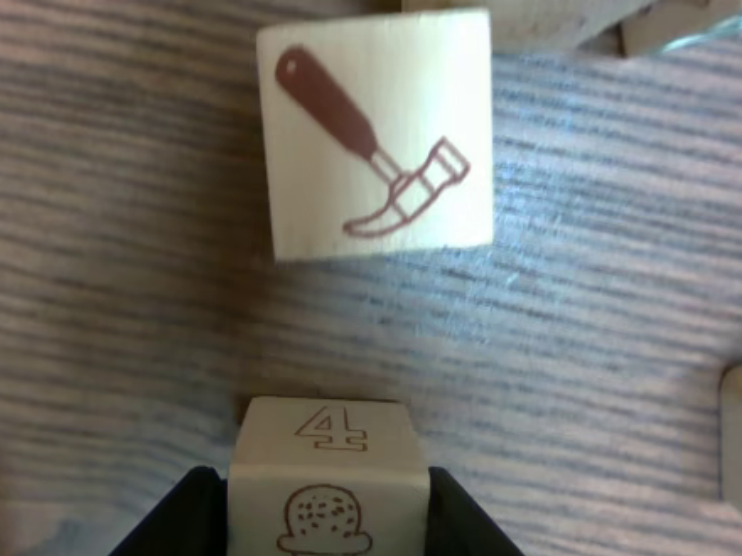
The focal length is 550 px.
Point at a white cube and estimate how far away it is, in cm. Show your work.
Position in the image: (327, 472)
Opposite edges: (228, 502), (427, 502)
Size in pixels = 427 - 228 = 199 px
Physical size: about 2.9 cm
Distance from the camera = focal length * physical size / size in pixels = 550 * 2.9 / 199 = 8.0 cm
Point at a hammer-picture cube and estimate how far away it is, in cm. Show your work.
Position in the image: (373, 81)
Opposite edges: (264, 143), (491, 126)
Size in pixels = sqrt((491 - 264)^2 + (143 - 126)^2) = 228 px
Physical size: about 2.9 cm
Distance from the camera = focal length * physical size / size in pixels = 550 * 2.9 / 228 = 7.0 cm
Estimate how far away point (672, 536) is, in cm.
11.2
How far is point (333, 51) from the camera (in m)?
0.07
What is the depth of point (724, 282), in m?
0.10
